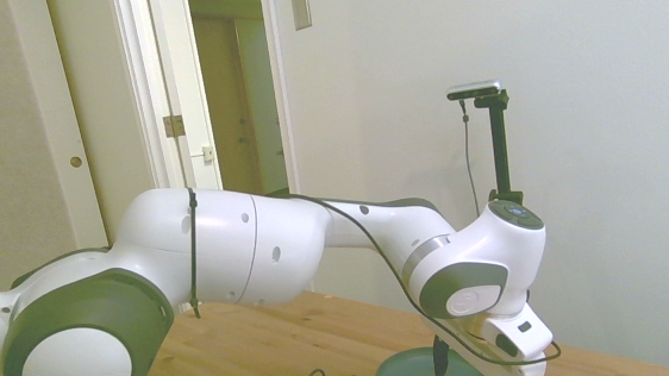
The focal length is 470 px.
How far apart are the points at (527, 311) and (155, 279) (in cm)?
47.3
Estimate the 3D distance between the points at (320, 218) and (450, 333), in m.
0.321
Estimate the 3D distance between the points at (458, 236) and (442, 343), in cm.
25.2
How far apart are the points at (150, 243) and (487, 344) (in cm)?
47.0
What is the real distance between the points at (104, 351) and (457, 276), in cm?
35.6
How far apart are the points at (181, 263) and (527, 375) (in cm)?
44.9
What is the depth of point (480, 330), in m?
0.608
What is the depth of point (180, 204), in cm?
40.4
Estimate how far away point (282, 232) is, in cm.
42.4
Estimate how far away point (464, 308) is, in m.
0.536
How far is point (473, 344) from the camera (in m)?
0.659
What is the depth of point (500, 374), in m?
0.631
